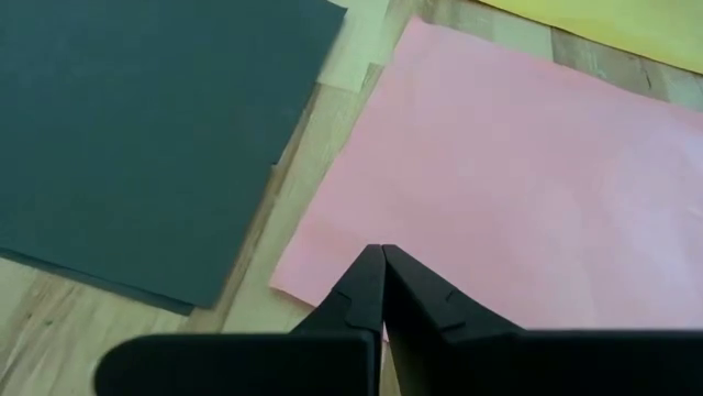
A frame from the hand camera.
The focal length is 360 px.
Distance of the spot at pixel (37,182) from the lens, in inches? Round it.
Roughly 7 in.

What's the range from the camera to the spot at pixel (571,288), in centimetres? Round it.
I'd say 18 cm.

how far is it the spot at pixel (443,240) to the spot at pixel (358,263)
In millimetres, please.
Looks like 102 mm.

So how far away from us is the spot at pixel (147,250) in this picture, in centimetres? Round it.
Estimated at 16 cm.

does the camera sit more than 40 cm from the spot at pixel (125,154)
no

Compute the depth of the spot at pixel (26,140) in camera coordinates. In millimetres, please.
The camera is 183 mm from the spot at pixel (26,140).

